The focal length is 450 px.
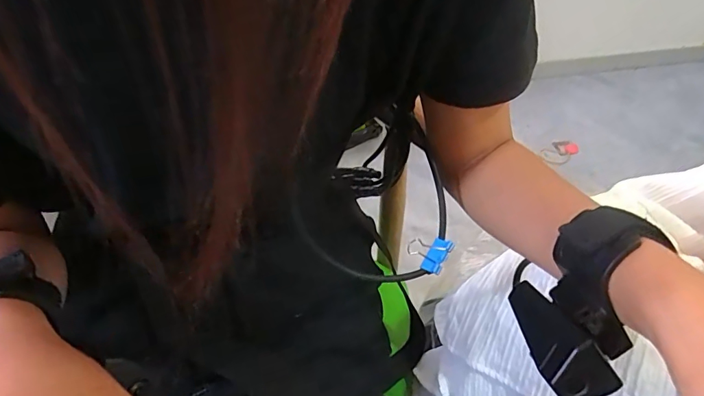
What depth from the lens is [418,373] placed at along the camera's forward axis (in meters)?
0.459

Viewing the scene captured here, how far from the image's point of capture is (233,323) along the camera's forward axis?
0.334 meters

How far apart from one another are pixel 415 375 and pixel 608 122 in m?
1.486

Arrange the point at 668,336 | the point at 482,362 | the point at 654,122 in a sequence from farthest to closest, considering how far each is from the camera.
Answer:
the point at 654,122 > the point at 482,362 > the point at 668,336

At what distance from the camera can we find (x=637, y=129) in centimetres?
152.5

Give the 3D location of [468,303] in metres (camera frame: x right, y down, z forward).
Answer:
(0.110, 0.099, 0.420)

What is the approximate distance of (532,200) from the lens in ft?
0.902

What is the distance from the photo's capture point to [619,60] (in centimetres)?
178.9

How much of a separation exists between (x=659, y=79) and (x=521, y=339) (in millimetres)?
1661

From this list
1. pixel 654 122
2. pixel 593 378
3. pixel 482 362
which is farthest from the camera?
pixel 654 122

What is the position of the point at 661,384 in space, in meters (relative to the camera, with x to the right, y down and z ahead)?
(0.215, 0.129, 0.310)

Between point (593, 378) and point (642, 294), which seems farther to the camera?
point (593, 378)

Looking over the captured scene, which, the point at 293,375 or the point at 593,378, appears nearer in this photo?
the point at 593,378

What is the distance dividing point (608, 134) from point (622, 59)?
1.425ft

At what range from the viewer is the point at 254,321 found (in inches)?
13.43

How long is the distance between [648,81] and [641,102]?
0.119 meters

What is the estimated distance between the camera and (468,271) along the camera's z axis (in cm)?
51.7

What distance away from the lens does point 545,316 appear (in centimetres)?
23.7

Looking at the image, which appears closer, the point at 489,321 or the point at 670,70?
the point at 489,321

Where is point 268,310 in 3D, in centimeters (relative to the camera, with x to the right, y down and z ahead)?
(-6.5, 8.8, 34.7)

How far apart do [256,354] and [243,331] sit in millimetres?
20

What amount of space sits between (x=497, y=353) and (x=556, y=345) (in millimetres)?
175

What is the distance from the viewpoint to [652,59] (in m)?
1.735
